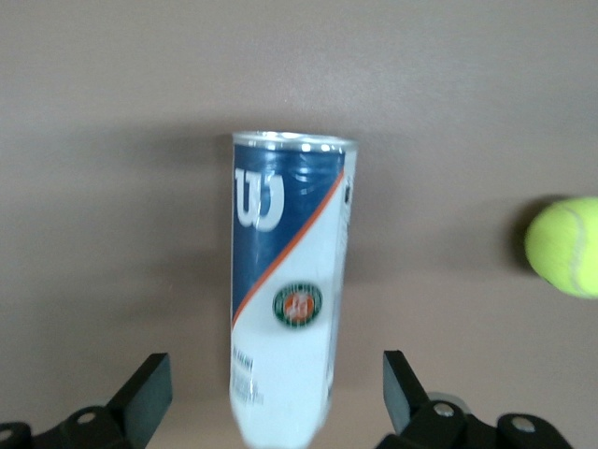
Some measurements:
### how far between the point at [412, 23] and the point at [304, 310]
(in cm)
19.5 cm.

### Give a pixel on the can, and its distance along the optical axis in cm. Write 'missing' for anything that's not in the picture.
[285, 299], 21.2 cm

